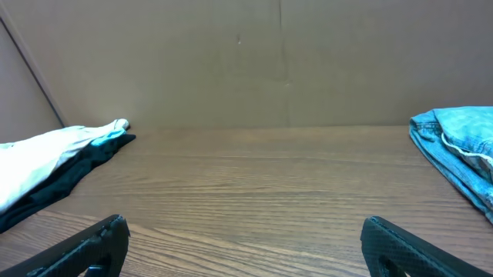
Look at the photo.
**Determine the axial distance between the fingertips and the denim shorts seen at x=458, y=147. A rough figure will do. Answer in a sentence.**
Measured along the approach axis, the fingertips are short of the denim shorts seen at x=458, y=147 by 256 millimetres.

**Relative to the gripper, is the denim shorts seen at x=458, y=147 on the left?**
Nope

